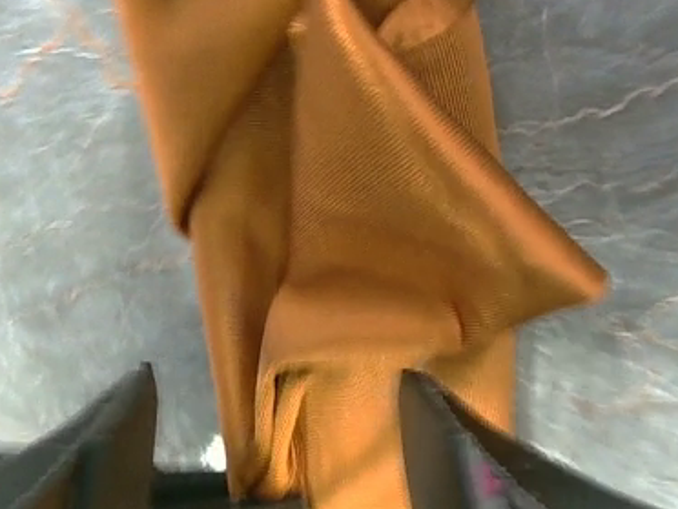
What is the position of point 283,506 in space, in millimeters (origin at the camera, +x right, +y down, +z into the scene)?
(-15, 67, 185)

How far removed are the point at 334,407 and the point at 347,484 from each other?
0.94 inches

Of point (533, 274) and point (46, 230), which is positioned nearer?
point (533, 274)

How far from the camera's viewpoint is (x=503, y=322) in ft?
0.473

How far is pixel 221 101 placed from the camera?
0.153m

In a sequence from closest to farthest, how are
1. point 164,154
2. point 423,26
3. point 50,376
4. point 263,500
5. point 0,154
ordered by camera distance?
point 423,26 < point 164,154 < point 263,500 < point 0,154 < point 50,376

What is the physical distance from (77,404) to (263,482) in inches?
3.49

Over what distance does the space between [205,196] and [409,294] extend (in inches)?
2.09

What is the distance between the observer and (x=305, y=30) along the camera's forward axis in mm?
140

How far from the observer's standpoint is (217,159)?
16.2cm

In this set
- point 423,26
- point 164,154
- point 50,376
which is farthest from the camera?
point 50,376

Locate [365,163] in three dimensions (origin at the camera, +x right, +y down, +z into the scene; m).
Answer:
(0.005, -0.018, 0.141)

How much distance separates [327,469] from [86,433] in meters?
0.091

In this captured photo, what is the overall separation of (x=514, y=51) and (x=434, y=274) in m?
0.045

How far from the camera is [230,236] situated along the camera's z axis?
0.166m

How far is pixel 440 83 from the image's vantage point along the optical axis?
0.136 meters

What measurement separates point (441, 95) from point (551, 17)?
0.024 m

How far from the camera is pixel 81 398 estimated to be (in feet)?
0.776

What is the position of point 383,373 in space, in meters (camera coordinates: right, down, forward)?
(0.010, 0.027, 0.163)

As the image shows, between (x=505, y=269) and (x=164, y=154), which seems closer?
(x=505, y=269)

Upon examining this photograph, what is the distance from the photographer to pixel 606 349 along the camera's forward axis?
155 mm

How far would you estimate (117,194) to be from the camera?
0.640ft
